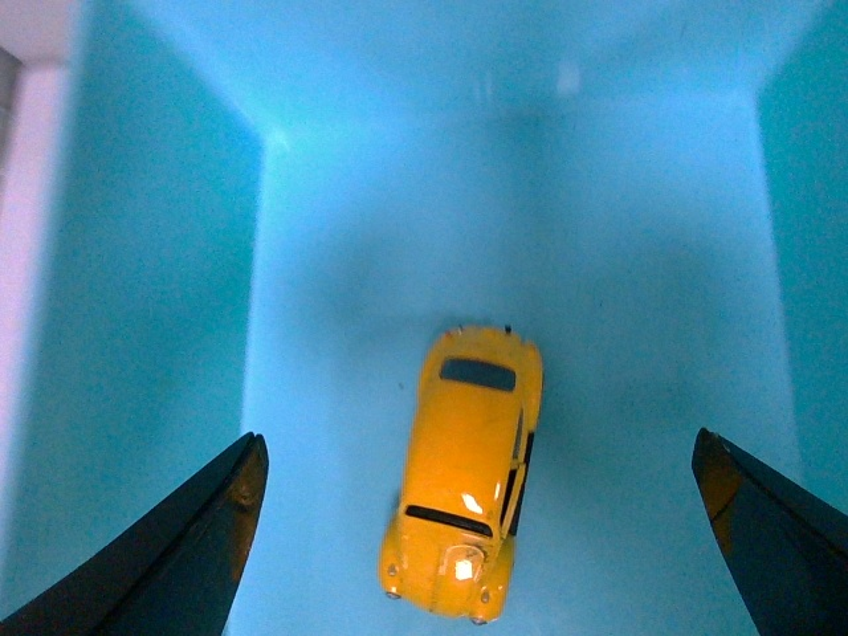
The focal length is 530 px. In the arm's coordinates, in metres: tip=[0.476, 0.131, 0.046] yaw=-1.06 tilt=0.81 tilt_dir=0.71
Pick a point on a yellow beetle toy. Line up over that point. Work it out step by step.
Yellow beetle toy: at (465, 471)
Spot straight below the gripper: (490, 451)
Error right in the image ≈ -0.008 m
Error up in the image ≈ -0.007 m
Image right, in the arm's axes = (cos(yaw), sin(yaw)) = (cos(-1.06), sin(-1.06)) = (0.489, -0.872)
Image up, in the arm's axes = (-sin(yaw), cos(yaw)) = (0.872, 0.489)
Move = error right * image right + error up * image up = -0.008 * (0.489, -0.872) + (-0.007) * (0.872, 0.489) = (-0.010, 0.004) m
Target = tip + move = (0.476, 0.131) + (-0.010, 0.004) = (0.466, 0.135) m
Length of the move = sqrt((-0.010)^2 + 0.004^2) = 0.011 m
Already lined up (within 0.02 m)? 0.011 < 0.02, so yes
